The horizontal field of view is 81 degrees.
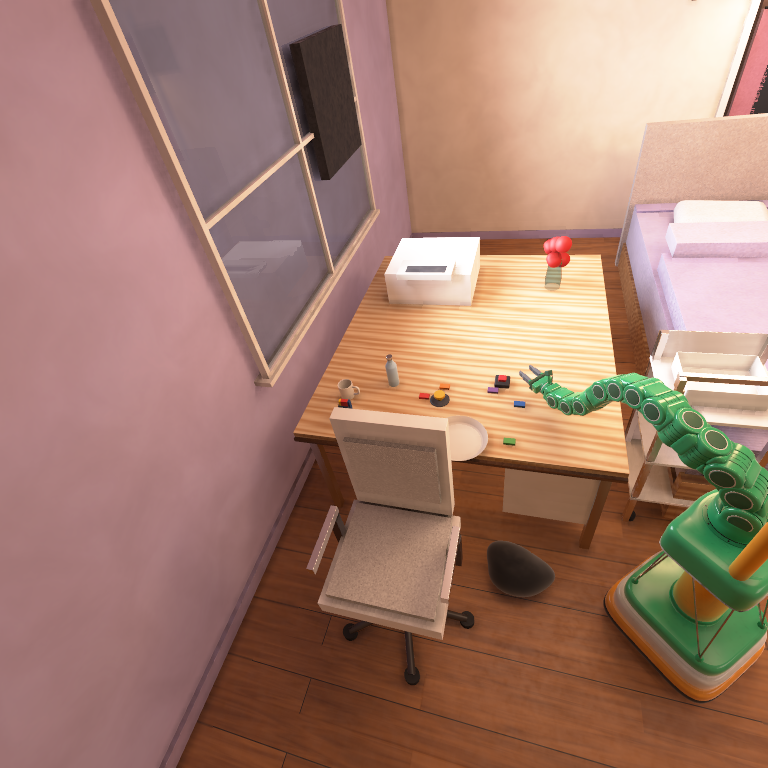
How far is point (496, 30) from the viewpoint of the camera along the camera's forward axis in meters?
3.642

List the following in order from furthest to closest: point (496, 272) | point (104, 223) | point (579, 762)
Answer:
1. point (496, 272)
2. point (579, 762)
3. point (104, 223)

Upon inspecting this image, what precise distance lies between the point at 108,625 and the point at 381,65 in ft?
13.829

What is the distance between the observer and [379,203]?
3.941 m

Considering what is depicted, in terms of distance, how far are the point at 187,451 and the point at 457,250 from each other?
1.974m

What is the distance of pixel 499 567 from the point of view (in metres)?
2.146

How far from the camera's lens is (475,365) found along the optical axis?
2.369m

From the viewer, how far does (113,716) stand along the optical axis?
1610mm

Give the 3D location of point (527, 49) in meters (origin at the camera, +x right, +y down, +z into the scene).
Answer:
(1.181, -2.752, 3.675)

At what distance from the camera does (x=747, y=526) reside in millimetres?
1342

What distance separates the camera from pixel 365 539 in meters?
1.919

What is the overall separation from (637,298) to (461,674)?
2.791 m

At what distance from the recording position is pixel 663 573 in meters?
1.906

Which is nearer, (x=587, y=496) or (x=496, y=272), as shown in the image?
(x=587, y=496)

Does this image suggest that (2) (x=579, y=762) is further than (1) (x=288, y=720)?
No

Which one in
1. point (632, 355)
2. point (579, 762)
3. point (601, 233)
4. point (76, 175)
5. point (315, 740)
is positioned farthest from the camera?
point (601, 233)

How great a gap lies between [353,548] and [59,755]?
3.702ft

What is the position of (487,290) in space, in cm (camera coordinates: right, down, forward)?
(66.3, -59.9, 285.9)

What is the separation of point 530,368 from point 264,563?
177.2 cm

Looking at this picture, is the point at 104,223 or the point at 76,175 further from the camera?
the point at 104,223

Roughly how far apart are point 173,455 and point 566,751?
195.4cm

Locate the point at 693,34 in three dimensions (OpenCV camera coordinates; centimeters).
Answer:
(232.7, -262.8, 335.8)

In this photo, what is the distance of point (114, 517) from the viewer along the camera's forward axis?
60.92 inches
